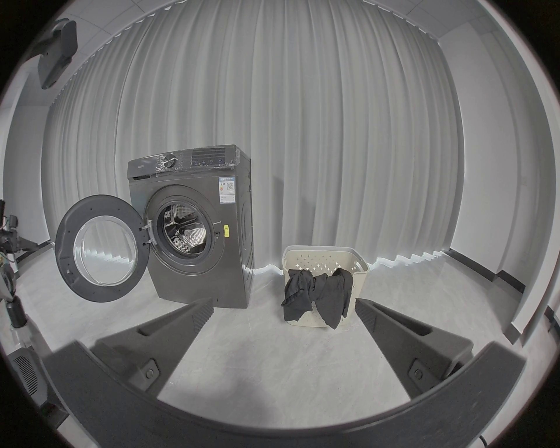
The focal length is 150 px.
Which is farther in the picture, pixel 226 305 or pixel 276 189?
pixel 276 189

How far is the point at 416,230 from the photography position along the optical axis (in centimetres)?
112.4

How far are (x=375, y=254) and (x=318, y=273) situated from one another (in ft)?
2.259

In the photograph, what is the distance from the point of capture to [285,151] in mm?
917

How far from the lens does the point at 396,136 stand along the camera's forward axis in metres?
0.891

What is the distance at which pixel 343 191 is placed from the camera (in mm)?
1001

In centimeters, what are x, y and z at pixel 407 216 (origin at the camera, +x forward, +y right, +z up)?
(109.6, 112.6, 6.2)

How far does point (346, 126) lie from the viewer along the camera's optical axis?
0.873 metres

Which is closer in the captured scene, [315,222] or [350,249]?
[350,249]

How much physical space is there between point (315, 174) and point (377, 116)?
2.261 ft

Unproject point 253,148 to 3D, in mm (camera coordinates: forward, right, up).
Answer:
(908, -178, 488)

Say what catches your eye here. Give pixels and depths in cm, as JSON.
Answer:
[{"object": "garment", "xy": [318, 294], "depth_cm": 54.5}, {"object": "basket", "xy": [323, 262], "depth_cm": 81.9}]

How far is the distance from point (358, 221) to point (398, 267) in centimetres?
64.8

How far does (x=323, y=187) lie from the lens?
1007mm

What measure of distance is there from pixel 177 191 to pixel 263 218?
60.6cm

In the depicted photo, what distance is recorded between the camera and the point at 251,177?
960mm

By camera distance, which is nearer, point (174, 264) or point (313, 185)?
point (174, 264)

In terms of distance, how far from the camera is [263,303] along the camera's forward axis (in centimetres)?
84.2
